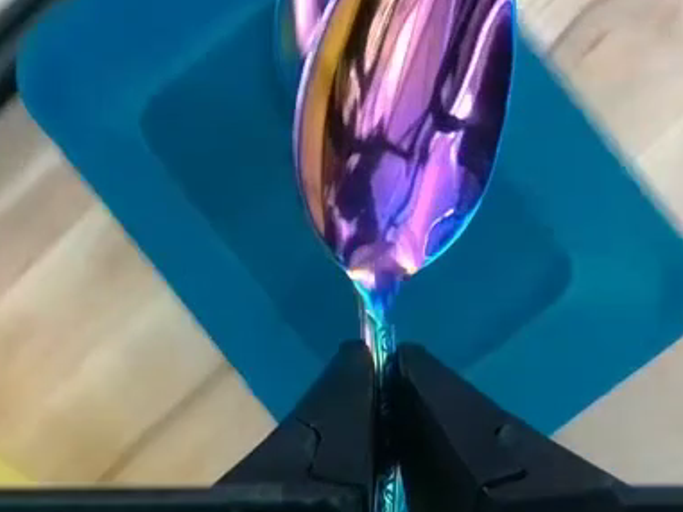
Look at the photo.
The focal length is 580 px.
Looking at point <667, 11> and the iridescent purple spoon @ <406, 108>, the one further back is point <667, 11>.
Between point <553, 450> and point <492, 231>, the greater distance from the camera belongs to point <492, 231>.
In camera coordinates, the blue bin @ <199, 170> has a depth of 228 mm.
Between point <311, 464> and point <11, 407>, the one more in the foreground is point <311, 464>.
